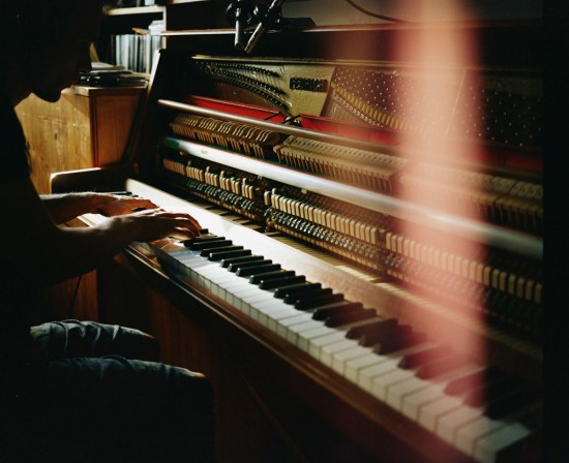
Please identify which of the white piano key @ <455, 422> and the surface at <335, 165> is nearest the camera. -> The white piano key @ <455, 422>
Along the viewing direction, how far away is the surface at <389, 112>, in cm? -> Roughly 141.8 cm
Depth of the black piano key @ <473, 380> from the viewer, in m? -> Roughly 1.065 m
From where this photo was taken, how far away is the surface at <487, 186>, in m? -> Roughly 1.215 m
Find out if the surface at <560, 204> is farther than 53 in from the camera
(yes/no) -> No
